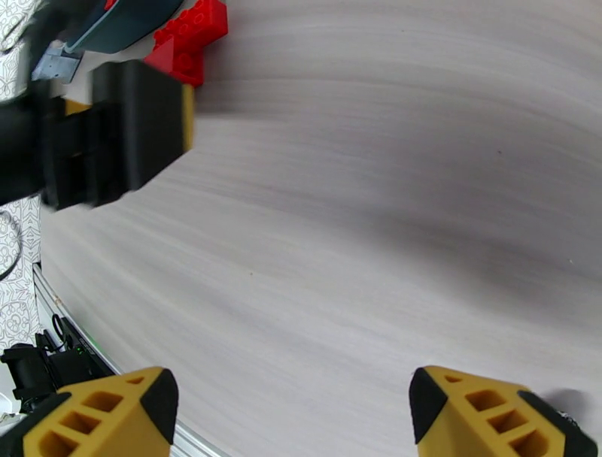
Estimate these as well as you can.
Any idea how far pixel 176,65 is from pixel 453,245 (centimetres)?
Answer: It comes to 19.9 centimetres.
What's the 3D distance pixel 265,286 to pixel 323,179 (centimetres)?
Answer: About 7.3 centimetres apart.
Depth of pixel 265,286 from the viewer (centimetres)?
Answer: Estimated at 18.9 centimetres.
